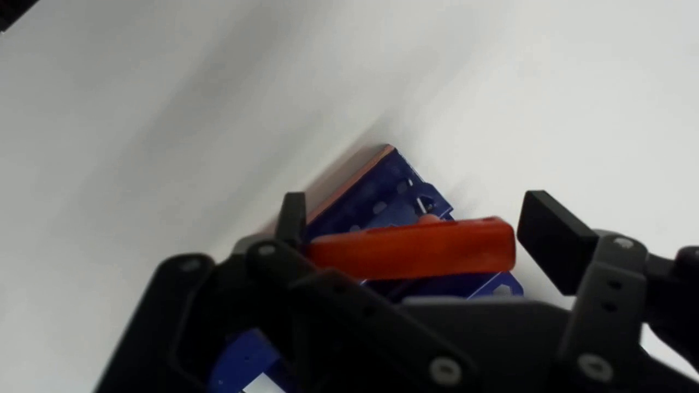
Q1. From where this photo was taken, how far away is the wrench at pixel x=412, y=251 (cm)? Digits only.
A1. 14.5

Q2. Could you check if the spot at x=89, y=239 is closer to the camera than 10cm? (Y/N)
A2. N

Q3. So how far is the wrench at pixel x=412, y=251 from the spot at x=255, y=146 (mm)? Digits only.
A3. 134

